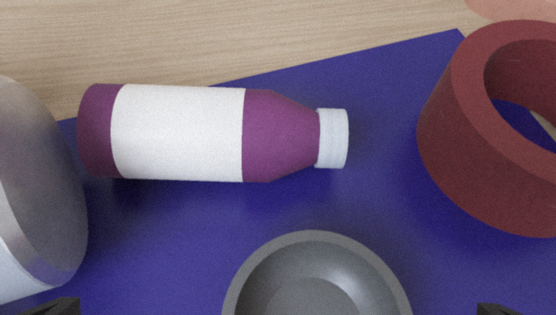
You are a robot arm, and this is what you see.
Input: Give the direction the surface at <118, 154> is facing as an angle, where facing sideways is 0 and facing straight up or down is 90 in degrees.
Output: About 29°.
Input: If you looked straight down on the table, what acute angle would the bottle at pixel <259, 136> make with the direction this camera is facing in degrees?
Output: About 87°.
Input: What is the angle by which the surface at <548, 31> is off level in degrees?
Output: About 0°.
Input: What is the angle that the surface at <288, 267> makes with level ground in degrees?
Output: About 42°.
